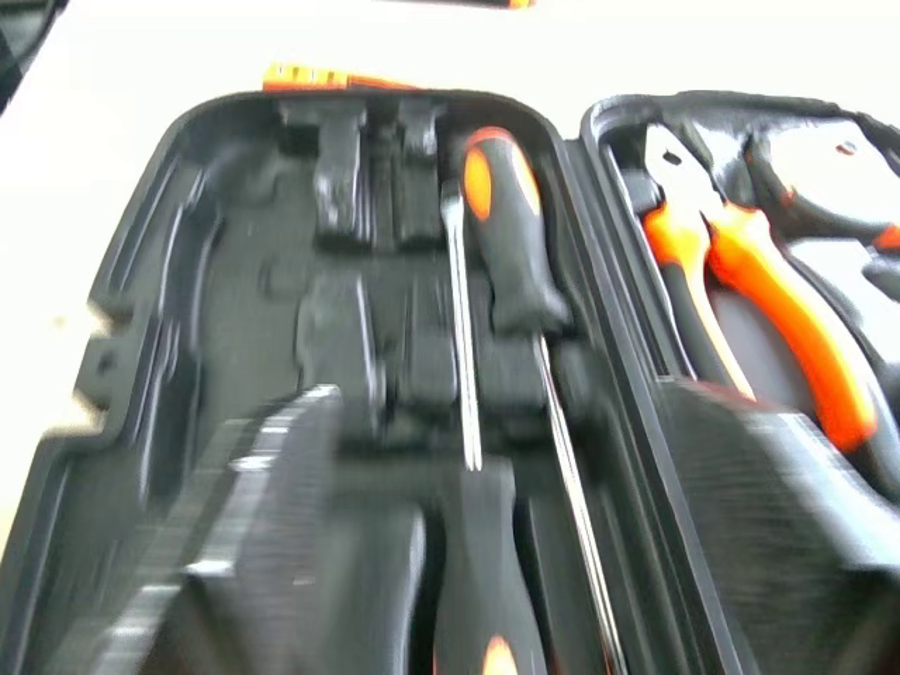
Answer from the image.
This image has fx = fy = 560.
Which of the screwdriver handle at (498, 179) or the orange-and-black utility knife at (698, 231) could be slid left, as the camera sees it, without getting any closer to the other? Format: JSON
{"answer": "the screwdriver handle"}
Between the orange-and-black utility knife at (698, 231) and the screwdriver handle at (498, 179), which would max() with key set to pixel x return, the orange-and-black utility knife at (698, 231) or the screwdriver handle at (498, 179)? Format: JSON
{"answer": "the orange-and-black utility knife"}
